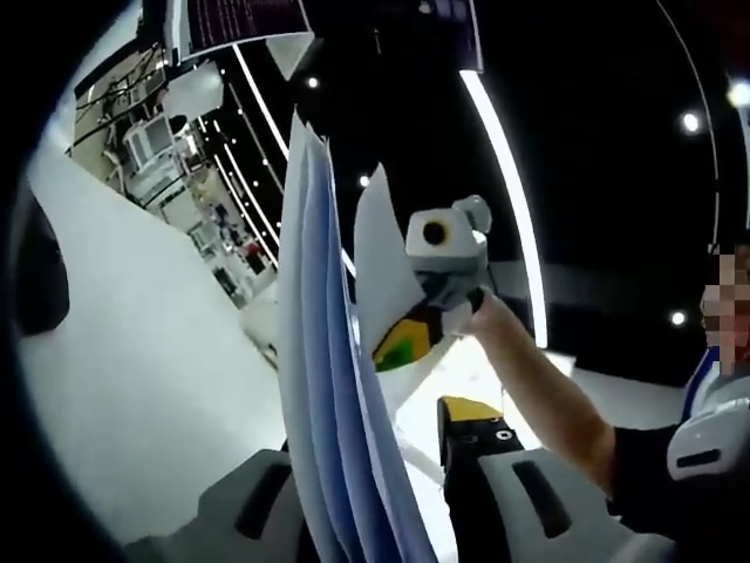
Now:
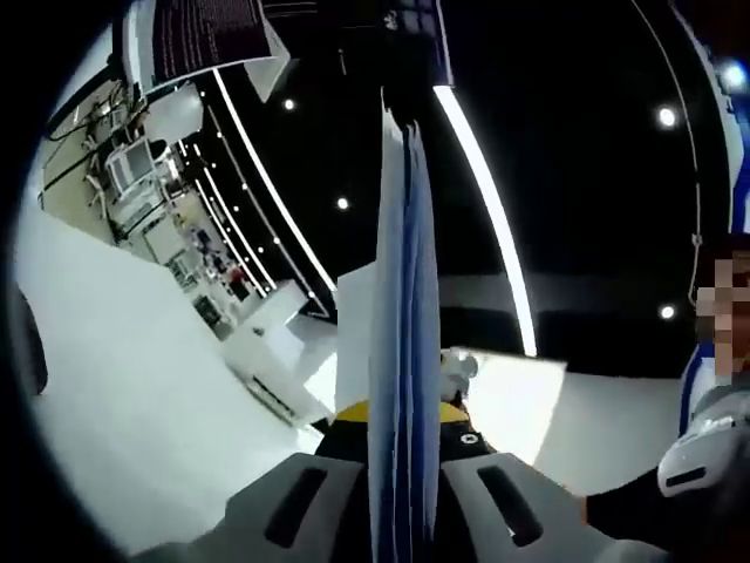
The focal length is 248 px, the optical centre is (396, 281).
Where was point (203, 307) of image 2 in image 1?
[220, 277]
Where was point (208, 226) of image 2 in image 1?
[226, 201]
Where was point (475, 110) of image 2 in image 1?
[500, 97]
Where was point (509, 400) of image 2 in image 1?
hidden
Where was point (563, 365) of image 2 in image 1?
[572, 360]
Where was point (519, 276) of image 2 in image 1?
[536, 265]
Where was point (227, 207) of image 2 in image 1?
[247, 181]
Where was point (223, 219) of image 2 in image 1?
[241, 194]
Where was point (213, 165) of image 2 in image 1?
[234, 141]
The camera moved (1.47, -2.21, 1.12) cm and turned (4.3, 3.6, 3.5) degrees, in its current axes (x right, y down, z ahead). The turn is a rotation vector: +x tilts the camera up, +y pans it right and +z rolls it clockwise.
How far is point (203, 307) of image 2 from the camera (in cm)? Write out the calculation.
Same point in image 1: (220, 277)
Lens distortion: too large to triangulate
Depth by eye ≈ 278.9 cm
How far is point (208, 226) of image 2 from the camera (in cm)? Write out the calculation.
Same point in image 1: (226, 201)
Lens distortion: too large to triangulate
Depth by eye ≈ 485.4 cm
